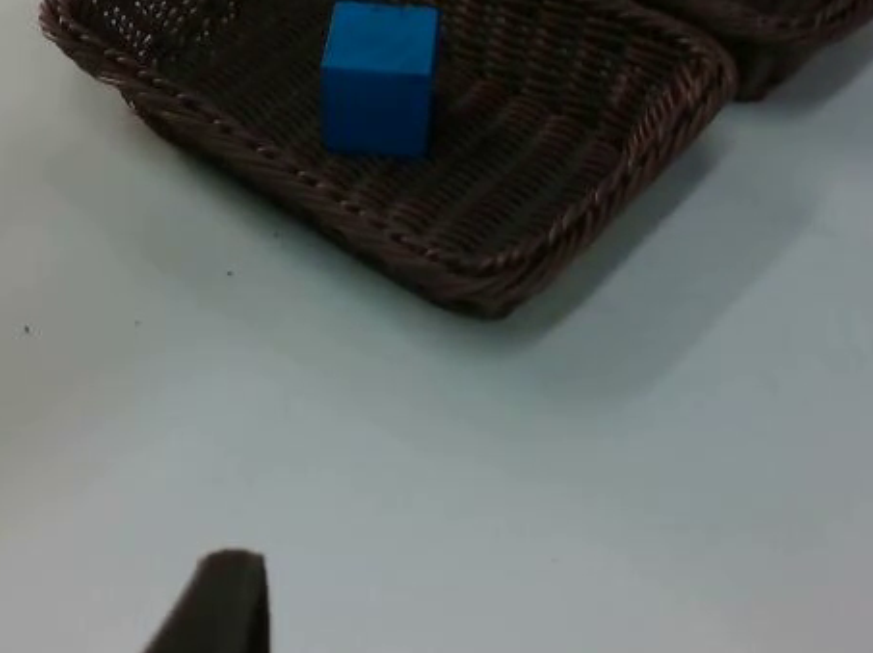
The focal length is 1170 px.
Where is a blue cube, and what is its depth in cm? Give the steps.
Position in the image: (378, 70)
Endpoints: (372, 153), (383, 5)
Size in pixels = sqrt((383 - 372)**2 + (153 - 5)**2) = 148 px
True size ~ 6.8 cm
Distance from the camera = focal length * true size / size in pixels = 1170 * 6.8 / 148 = 53.8 cm
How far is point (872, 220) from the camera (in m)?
0.539
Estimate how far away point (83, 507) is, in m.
0.450
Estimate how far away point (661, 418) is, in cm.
47.0
